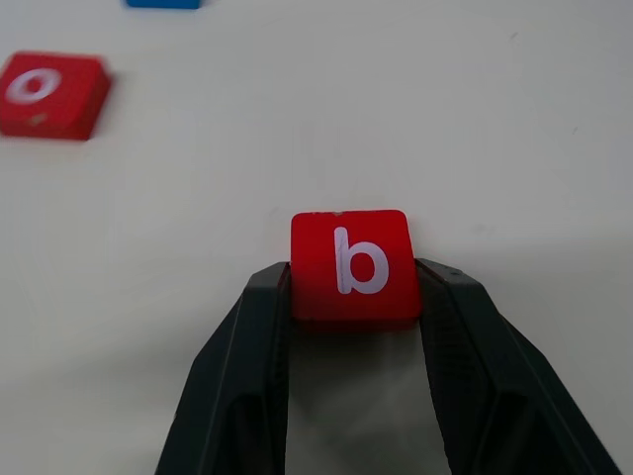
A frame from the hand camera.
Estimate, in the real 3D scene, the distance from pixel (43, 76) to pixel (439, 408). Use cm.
15.9 centimetres
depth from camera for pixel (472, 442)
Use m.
0.066 metres
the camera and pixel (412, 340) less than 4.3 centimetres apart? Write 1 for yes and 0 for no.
0
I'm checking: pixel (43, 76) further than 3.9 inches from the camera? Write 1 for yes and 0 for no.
1
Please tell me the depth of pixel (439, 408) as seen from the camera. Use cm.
8.0 centimetres
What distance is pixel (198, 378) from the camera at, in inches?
2.5 inches
